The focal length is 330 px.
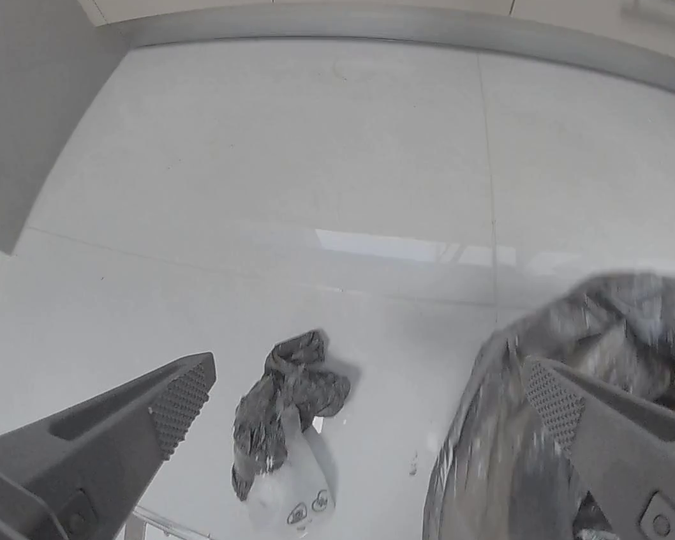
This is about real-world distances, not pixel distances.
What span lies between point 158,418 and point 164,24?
0.78 metres

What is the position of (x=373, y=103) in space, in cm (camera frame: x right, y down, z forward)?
(5.5, -26.2, 47.5)

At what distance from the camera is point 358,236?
1.360 ft

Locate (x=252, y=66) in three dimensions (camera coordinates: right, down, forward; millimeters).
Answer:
(-166, -371, 529)

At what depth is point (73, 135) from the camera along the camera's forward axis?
0.53 metres

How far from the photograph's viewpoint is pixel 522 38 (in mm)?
438

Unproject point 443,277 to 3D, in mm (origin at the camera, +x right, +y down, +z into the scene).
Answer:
(127, 11, 388)

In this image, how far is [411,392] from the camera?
357 millimetres

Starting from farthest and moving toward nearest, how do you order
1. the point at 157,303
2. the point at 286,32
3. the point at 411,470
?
the point at 286,32, the point at 157,303, the point at 411,470

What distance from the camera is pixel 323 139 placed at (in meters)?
0.46

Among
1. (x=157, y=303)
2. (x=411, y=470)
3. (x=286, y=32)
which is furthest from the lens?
(x=286, y=32)

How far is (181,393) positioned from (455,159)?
1.461ft

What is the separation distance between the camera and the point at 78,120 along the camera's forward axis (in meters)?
0.53

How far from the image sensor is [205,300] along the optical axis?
40.9 cm

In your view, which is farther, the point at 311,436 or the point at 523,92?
the point at 523,92

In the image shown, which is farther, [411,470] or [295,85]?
[295,85]

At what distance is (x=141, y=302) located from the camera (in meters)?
0.42

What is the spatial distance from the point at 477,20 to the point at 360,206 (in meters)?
0.39

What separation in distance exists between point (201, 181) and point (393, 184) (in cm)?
28.4

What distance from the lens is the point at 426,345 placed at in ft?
1.21

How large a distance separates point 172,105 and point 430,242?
0.51 meters

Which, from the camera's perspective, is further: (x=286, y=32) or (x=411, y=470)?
(x=286, y=32)

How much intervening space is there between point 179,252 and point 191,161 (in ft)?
0.50
